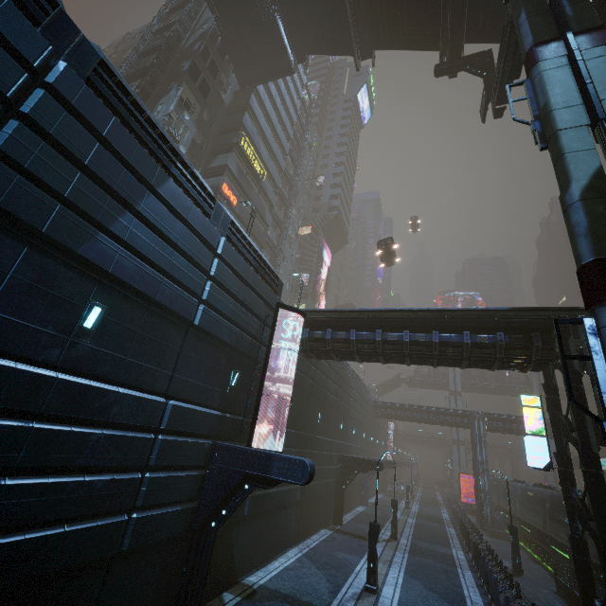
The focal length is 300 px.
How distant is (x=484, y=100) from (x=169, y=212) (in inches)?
858

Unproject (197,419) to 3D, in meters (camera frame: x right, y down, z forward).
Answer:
(-3.45, 3.82, 9.89)

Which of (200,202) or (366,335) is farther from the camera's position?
(366,335)

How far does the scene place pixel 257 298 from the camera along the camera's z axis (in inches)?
532

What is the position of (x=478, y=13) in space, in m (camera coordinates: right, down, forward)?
(11.39, -18.75, 19.64)

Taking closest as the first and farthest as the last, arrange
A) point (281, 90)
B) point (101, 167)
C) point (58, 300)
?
point (58, 300) → point (101, 167) → point (281, 90)

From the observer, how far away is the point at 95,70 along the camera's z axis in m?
7.50

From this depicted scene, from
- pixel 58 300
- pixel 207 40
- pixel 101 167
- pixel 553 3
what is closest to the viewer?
pixel 58 300

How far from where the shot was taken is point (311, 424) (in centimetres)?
2016

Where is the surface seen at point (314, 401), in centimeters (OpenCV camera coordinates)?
(82, 676, 2091)

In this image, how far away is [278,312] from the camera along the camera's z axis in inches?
611

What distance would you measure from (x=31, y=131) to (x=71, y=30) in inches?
116

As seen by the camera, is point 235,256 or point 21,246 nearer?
point 21,246

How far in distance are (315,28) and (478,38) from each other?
1325cm

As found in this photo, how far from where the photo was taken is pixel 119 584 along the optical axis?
755 cm

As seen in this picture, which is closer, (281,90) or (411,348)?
(411,348)

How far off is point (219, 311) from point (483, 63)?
78.4 ft

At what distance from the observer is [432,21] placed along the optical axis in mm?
20812

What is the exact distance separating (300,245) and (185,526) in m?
50.4

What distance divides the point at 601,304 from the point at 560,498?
23799 mm

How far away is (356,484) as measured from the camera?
32.7 m

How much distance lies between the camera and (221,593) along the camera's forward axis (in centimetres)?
1105

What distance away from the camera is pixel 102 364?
7238 mm
